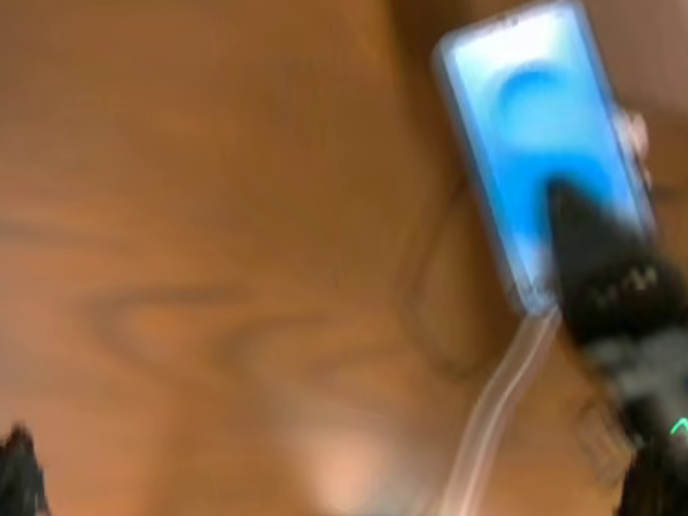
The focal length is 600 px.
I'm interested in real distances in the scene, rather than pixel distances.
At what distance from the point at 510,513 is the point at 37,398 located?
679 millimetres

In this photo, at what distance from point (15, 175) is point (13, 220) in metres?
0.02

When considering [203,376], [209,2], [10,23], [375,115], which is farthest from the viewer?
[375,115]

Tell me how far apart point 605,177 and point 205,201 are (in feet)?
0.75

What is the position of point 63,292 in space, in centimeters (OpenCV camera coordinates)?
(-15.3, 1.9, 32.4)

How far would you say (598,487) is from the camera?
1004 mm

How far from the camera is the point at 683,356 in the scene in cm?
29.8

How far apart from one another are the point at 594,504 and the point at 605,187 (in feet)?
2.80

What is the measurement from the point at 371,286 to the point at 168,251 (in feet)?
0.61

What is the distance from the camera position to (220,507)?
448 mm

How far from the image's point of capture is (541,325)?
2.368ft

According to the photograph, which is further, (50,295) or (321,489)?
(321,489)

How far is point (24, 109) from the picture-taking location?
0.942 feet

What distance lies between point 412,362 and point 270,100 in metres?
0.29

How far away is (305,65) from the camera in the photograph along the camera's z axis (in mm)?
390

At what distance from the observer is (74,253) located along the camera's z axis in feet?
1.06

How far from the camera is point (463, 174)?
0.54m

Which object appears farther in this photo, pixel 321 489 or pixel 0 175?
pixel 321 489

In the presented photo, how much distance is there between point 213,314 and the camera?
0.39 m

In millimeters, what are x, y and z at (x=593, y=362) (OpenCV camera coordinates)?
(124, 52, 300)

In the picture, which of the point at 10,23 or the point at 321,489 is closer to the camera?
the point at 10,23

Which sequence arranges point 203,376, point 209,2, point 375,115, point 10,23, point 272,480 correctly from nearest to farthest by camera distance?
point 10,23 → point 209,2 → point 203,376 → point 375,115 → point 272,480

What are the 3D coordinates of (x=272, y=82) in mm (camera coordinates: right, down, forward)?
(-45, -110, 377)
